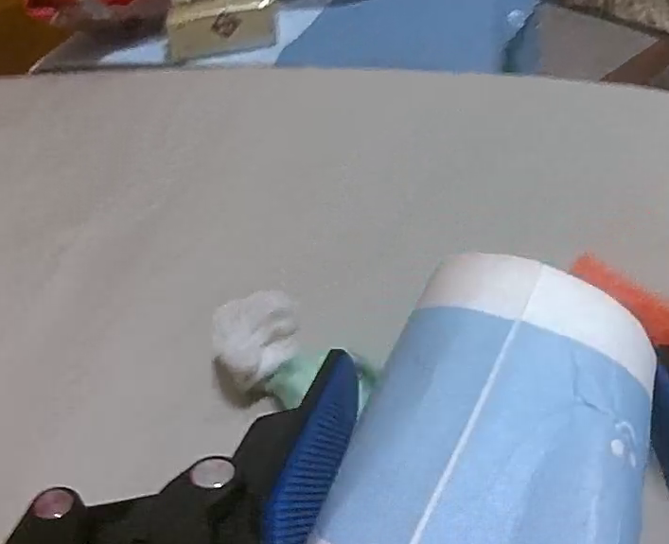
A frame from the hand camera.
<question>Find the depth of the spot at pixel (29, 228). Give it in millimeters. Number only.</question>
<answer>404</answer>
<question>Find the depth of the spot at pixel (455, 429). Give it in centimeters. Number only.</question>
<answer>8.2</answer>
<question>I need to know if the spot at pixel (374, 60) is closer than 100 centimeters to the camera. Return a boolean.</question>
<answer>true</answer>
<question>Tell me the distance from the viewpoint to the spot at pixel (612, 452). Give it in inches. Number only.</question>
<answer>3.1</answer>
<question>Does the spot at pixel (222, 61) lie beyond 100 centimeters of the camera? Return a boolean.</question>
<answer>false</answer>
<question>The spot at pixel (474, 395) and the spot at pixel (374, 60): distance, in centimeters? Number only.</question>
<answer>51.3</answer>
